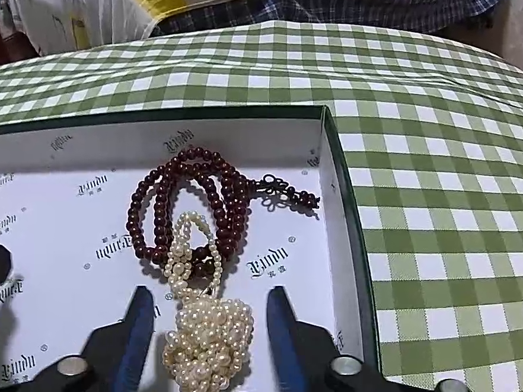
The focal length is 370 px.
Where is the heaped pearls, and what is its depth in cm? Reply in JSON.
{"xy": [211, 349], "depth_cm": 11.4}
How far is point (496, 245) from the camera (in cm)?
14.5
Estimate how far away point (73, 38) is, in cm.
63.8
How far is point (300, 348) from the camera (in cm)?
8.7
